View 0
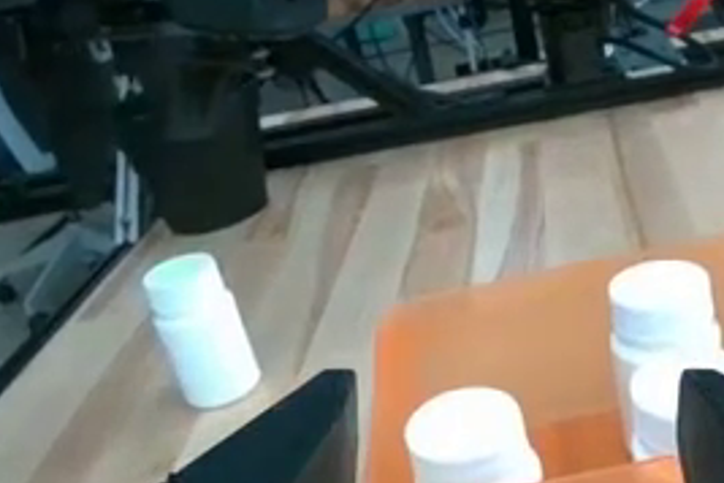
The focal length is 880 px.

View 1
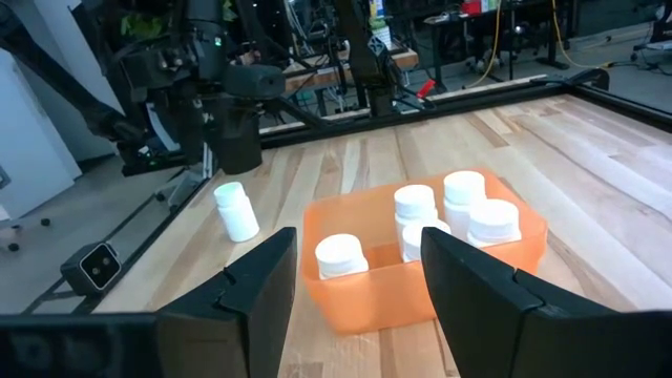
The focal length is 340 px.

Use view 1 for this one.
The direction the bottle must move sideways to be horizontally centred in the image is right.
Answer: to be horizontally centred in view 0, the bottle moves right.
